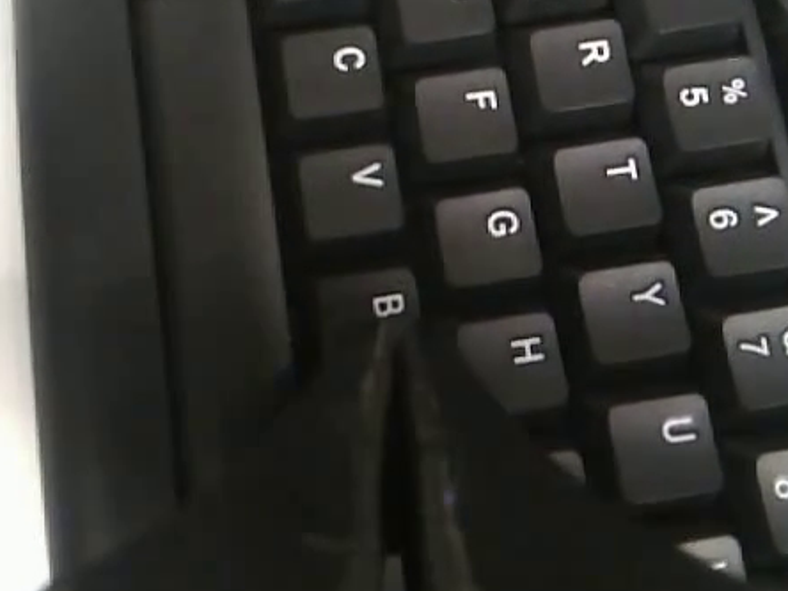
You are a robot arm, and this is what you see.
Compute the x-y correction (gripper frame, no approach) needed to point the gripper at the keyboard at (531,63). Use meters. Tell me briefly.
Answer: It's 0.021 m right and 0.045 m up.
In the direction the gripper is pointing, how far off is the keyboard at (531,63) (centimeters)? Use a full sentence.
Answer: The along-axis distance from the fingertips to the keyboard at (531,63) works out to 3.0 cm.
